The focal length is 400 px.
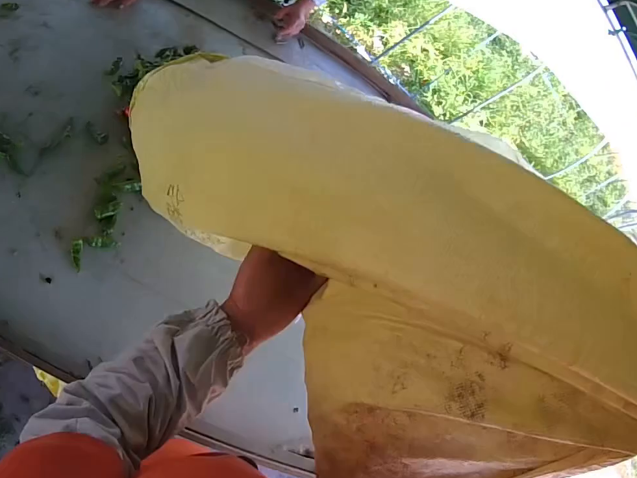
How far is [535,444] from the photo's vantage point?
0.265m

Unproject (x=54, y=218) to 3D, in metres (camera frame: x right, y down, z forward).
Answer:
(-0.449, -0.048, 0.581)

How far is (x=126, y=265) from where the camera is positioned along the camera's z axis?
2.077ft

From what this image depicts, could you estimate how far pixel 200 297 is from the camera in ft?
2.195

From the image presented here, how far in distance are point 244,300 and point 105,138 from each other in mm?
499

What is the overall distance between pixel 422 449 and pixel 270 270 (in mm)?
241

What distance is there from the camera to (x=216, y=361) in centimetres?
38.3

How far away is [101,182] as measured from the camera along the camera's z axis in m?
0.651

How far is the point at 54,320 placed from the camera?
52.5 cm

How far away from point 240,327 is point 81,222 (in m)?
0.403

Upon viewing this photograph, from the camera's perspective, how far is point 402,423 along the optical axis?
0.317m

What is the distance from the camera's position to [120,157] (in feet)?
2.268

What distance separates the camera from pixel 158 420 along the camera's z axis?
327 mm

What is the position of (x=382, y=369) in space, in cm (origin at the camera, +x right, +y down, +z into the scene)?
(5.8, 11.2, 33.4)

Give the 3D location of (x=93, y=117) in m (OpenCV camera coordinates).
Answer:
(-0.435, -0.258, 0.679)

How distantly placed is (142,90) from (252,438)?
68.6cm

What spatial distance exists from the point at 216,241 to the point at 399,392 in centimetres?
39.3
